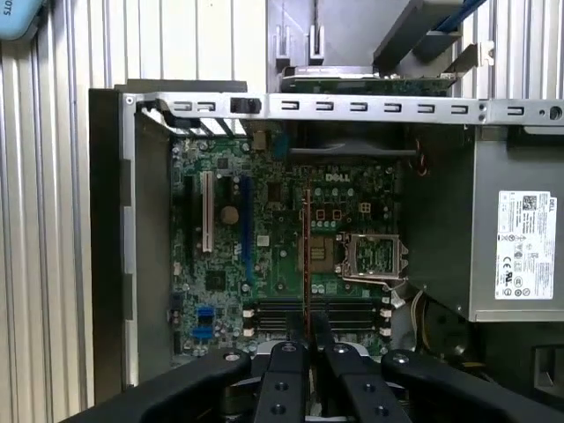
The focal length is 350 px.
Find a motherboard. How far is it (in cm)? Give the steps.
Location: (249, 263)
Endpoints: (171, 248), (398, 240)
Span in the image = √((398 − 171)² + (248 − 240)²) = 227 px
True span ≈ 24.5 cm
Distance = focal length × true span / span in the image = 350 × 24.5 / 227 = 37.8 cm
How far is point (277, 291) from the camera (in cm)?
38.8
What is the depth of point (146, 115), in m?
0.293
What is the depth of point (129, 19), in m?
0.383
